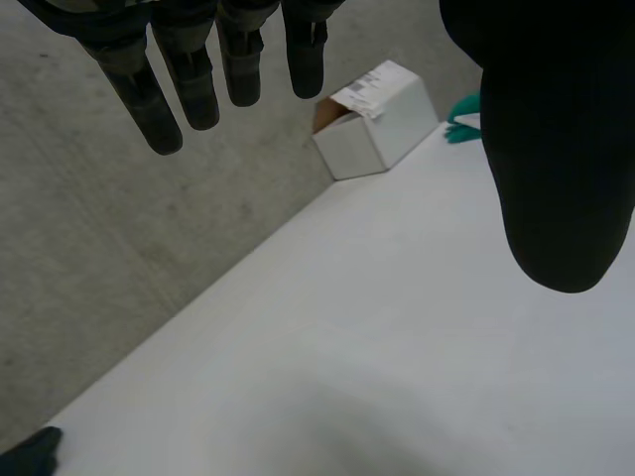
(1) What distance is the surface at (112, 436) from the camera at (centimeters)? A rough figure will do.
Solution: 42
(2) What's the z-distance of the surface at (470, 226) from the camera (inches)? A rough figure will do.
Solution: 16
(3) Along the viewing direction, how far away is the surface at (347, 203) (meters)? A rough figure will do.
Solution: 0.70
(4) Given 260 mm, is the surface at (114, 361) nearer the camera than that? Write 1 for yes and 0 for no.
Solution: 0
